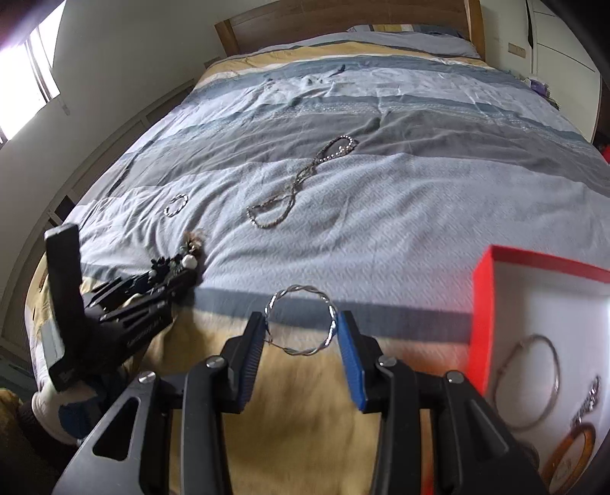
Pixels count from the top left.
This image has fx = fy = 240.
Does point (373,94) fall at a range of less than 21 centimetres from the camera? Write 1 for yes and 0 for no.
0
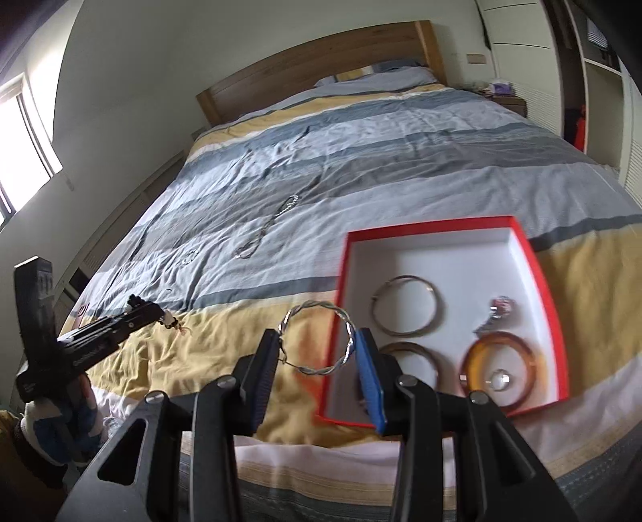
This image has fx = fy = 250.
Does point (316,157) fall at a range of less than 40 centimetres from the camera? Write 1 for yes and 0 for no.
0
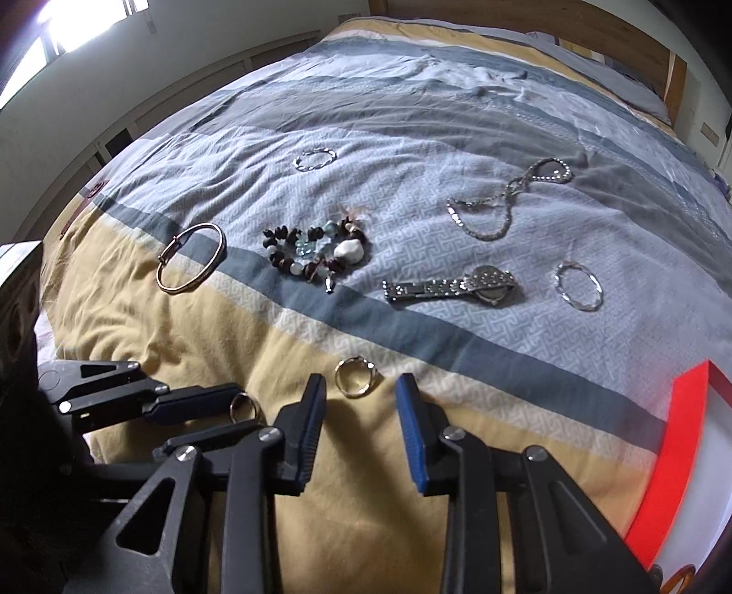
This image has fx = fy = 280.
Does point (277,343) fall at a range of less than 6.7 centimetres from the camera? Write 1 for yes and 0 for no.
0
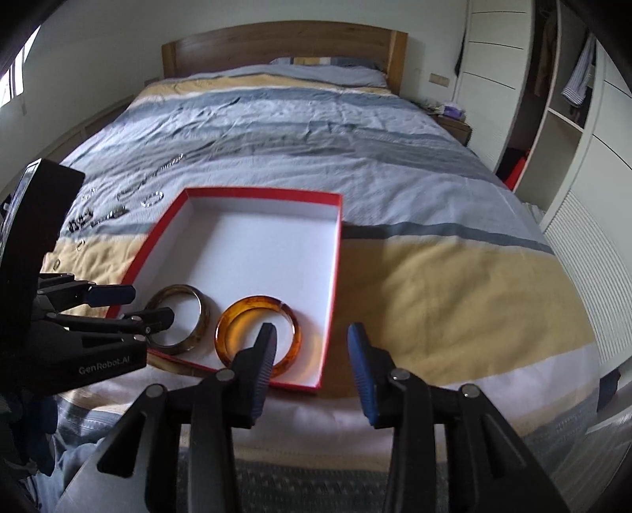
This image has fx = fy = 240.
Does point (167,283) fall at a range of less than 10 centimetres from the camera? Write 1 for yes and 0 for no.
0
